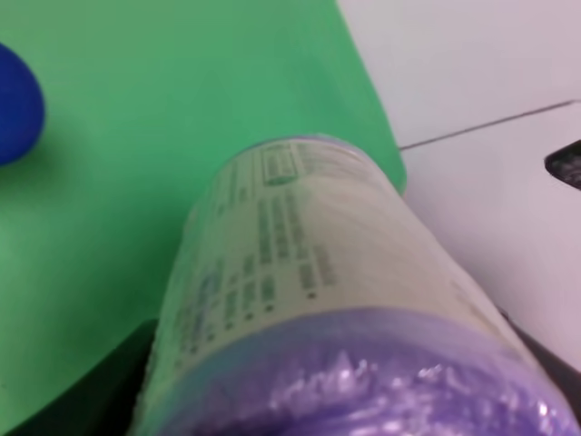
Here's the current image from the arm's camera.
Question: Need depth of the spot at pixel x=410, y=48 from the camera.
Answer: About 0.60 m

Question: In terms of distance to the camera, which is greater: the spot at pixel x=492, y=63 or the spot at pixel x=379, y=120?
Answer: The spot at pixel x=379, y=120

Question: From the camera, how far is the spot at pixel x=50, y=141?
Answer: About 0.39 m

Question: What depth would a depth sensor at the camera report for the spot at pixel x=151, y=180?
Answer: About 0.45 m

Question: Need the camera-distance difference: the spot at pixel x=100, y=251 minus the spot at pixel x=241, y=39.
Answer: About -0.11 m

